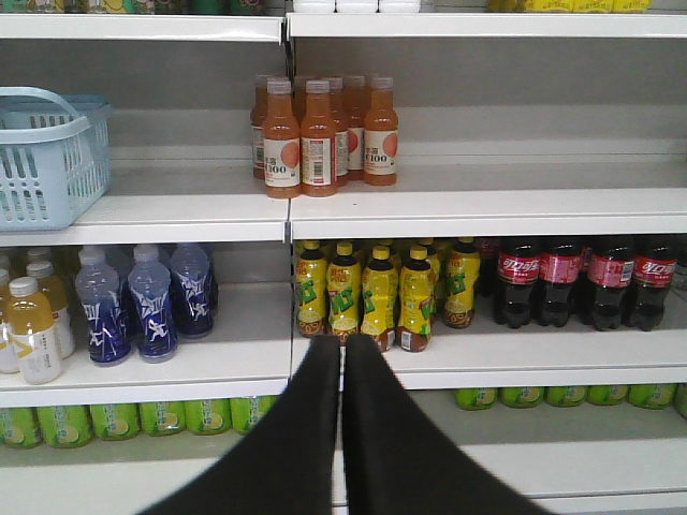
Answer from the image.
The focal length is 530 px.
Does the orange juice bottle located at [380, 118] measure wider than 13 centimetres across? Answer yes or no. No.
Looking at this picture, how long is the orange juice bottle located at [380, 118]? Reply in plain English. Best guess, 19.5 centimetres.
